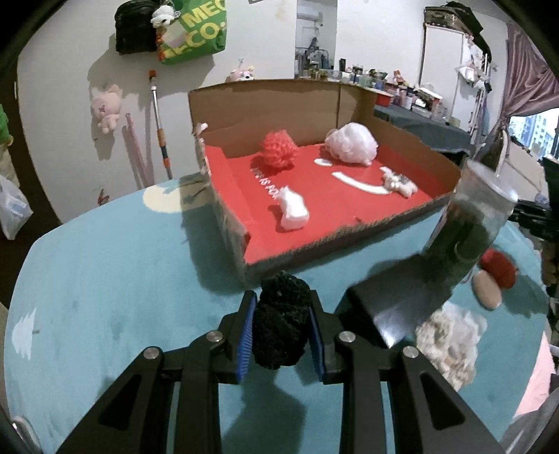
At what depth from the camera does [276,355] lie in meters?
0.09

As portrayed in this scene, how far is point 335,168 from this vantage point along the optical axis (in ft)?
1.07

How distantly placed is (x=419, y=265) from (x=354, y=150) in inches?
10.41

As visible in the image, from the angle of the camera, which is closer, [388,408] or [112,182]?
[388,408]

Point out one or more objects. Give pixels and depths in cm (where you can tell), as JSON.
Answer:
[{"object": "white mesh puff", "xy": [350, 142]}, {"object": "red mesh puff", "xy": [279, 148]}, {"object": "cardboard box", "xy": [266, 104], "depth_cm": 30.1}, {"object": "turquoise table", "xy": [105, 279], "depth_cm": 17.2}]

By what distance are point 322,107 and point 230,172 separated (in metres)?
0.23

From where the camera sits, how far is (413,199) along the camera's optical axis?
0.909 feet

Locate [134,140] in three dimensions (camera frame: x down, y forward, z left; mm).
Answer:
(-539, 842, 769)

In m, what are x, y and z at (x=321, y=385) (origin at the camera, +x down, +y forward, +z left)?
(0.097, 0.121, -0.029)

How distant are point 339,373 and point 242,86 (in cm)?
36.0

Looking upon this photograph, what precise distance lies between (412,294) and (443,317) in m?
0.06

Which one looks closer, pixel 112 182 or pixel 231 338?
pixel 231 338

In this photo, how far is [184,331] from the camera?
5.71 inches

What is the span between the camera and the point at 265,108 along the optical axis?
30.5 cm

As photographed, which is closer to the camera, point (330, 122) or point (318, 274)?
point (318, 274)

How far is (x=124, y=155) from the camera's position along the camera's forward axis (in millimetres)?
894

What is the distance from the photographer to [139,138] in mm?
879

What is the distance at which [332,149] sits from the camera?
0.34 metres
